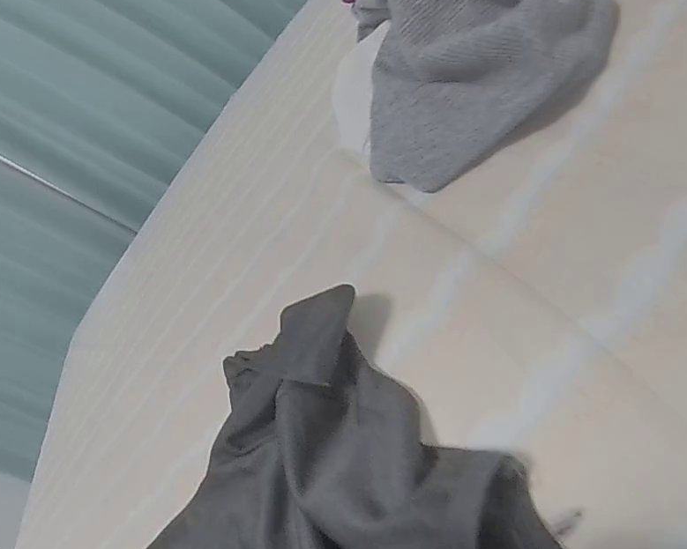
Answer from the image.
In this photo, does point <27, 128> lie less than 2.8 m from the point the shot was taken from? Answer yes or no.
=> Yes.
Need to know how much deeper point <0, 440> is than point <163, 134>. Give it in m.
=> That's about 0.35 m.
Quick one: depth of point <26, 354> (m)?
=> It's roughly 1.58 m from the lens.
How far back from the lens is point <356, 454> (m)?
=> The depth is 0.19 m.
Estimate the distance from the camera to point <563, 330>. Give it in m.
=> Estimated at 0.17 m.
Find the distance between point <365, 174> and the camera. Give it in m.
=> The depth is 0.35 m.
